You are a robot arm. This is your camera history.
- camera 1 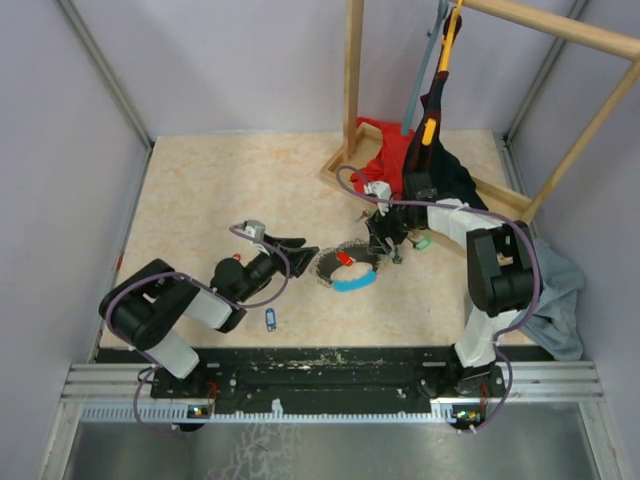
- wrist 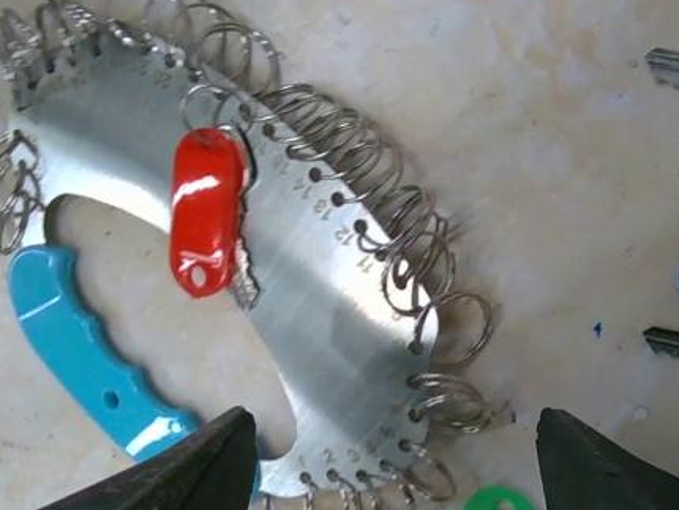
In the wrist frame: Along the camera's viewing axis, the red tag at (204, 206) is 17.7 cm out.
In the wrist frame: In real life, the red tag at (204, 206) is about 4.8 cm long.
